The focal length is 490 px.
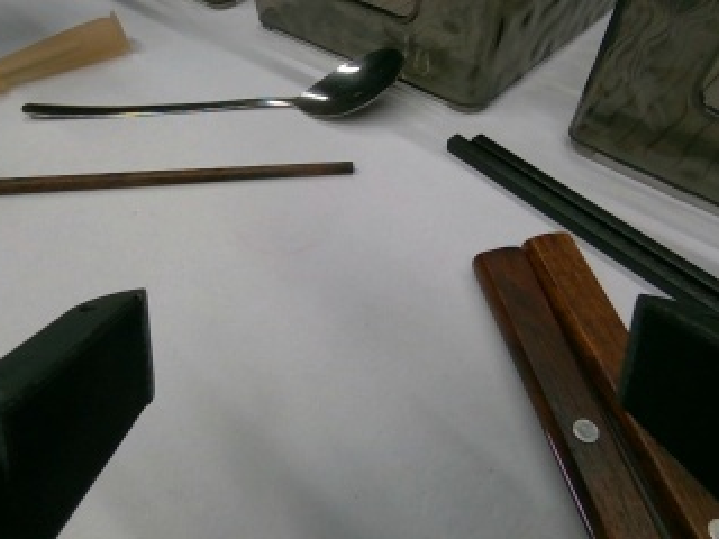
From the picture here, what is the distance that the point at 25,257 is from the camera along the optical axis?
17.1 centimetres

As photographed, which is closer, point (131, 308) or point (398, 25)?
point (131, 308)

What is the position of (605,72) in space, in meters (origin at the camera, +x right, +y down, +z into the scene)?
(0.086, -0.069, 0.175)

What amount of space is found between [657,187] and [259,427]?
0.164 meters

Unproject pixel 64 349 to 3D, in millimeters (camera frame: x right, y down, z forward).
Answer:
(-38, 10, 60)

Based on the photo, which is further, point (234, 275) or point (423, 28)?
point (423, 28)

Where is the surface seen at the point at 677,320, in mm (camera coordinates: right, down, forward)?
(49, 8, 78)

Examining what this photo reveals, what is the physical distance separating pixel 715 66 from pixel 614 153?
0.042 meters

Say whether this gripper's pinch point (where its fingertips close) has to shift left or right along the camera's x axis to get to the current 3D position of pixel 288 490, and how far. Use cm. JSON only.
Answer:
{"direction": "left", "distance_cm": 2.1}

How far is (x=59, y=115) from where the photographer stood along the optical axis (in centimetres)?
22.8

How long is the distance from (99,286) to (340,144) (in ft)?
0.354

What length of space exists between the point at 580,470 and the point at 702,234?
0.340ft

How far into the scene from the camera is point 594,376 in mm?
130

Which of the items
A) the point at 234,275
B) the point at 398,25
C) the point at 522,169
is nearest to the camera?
the point at 234,275

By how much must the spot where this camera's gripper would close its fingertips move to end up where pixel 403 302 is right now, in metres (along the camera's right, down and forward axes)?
(0.011, 0.004, 0.042)

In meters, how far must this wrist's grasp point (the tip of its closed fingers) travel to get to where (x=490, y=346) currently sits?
0.049

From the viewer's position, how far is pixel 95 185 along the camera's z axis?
19.4cm

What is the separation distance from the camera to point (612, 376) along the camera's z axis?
12.8 cm

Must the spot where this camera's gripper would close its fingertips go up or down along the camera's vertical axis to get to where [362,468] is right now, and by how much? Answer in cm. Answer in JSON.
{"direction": "down", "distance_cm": 4.4}

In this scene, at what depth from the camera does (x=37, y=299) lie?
0.522 feet

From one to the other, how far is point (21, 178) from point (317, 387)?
0.529ft

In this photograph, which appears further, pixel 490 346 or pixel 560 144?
pixel 560 144

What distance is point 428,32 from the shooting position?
0.670 ft

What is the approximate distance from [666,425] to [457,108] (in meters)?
0.166

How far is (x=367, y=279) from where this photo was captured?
160mm

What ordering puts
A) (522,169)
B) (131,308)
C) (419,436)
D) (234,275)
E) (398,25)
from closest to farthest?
1. (131,308)
2. (419,436)
3. (234,275)
4. (522,169)
5. (398,25)

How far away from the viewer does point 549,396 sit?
12.5 centimetres
